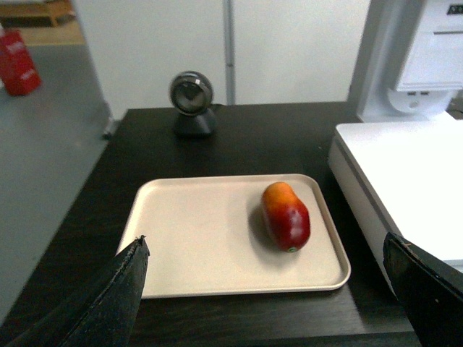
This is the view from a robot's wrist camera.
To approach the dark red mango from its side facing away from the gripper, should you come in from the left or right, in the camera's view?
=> right
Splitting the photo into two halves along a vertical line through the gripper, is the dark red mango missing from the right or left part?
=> left
